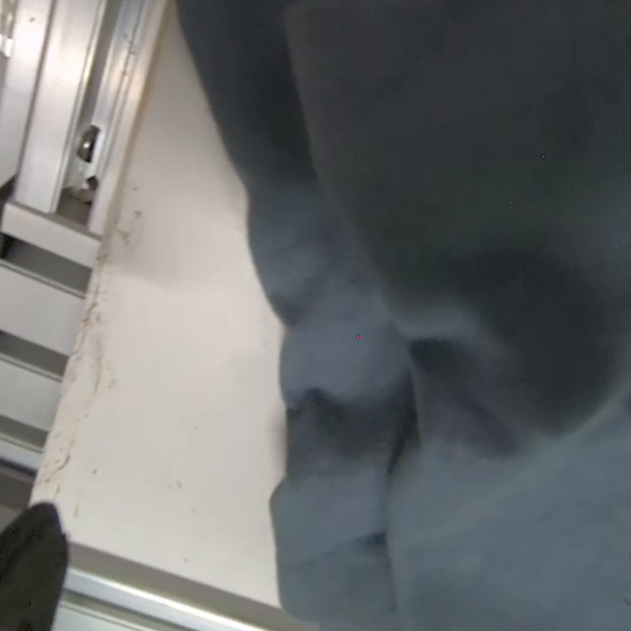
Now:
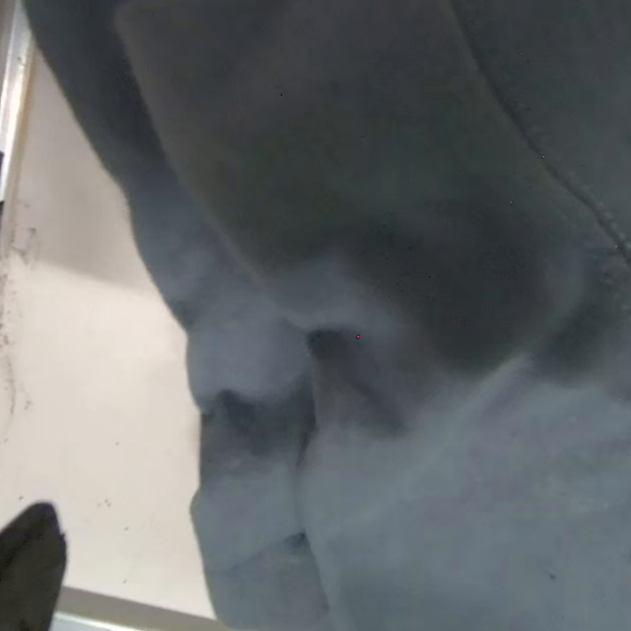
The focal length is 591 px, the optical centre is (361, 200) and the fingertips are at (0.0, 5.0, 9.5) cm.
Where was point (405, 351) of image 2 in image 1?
[523, 373]
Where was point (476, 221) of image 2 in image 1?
[628, 251]
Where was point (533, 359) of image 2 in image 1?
out of view
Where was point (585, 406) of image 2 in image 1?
out of view
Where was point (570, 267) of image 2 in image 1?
out of view
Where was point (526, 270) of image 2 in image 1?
out of view
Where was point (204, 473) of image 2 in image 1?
[289, 469]
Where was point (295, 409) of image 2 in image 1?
[388, 415]
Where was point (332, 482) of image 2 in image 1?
[425, 493]
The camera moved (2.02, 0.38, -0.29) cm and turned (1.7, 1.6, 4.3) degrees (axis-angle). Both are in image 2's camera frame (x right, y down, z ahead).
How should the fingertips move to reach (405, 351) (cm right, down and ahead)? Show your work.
In image 1: (523, 373)
Lens distortion: small
Without the rotation = (523, 373) rotated by (-1.7, -1.6, -4.3) degrees = (520, 379)
Shift in x = 520 - 405 = 115 px
Pixels from centre = 520 - 361 = 159 px
Depth = (focal length × move right - pixels from centre × move ahead) / shift = (591 × 2.02 - 159 × (-0.29)) / 115 = (1193.82 - (-46.11)) / 115 = 1239.93 / 115 = 10.8 cm
Right of the camera ≈ 0.8 cm
Down from the camera ≈ 2.6 cm
From the fingertips = (right, down, depth) - fingertips = (0.8, 2.6, 10.8) - (0.0, 5.0, 9.5) = (0.8, -2.4, 1.3) cm
Between the fingers? no
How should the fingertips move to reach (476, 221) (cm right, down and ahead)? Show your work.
In image 1: (628, 251)
Lens distortion: small
Without the rotation = (628, 251) rotated by (-1.7, -1.6, -4.3) degrees = (613, 249)
Shift in x = 613 - 476 = 137 px
Pixels from centre = 613 - 361 = 252 px
Depth = (focal length × move right - pixels from centre × move ahead) / shift = (591 × 2.02 - 252 × (-0.29)) / 137 = (1193.82 - (-73.08)) / 137 = 1266.9 / 137 = 9.2 cm
Right of the camera = (x - centre x) × depth / focal length = (476 - 361) × 9.2 / 591 = 1.8 cm
Down from the camera = (y - centre y) × depth / focal length = (221 - 200) × 9.2 / 591 = 0.3 cm
From the fingertips = (right, down, depth) - fingertips = (1.8, 0.3, 9.2) - (0.0, 5.0, 9.5) = (1.8, -4.7, -0.3) cm
Between the fingers? no
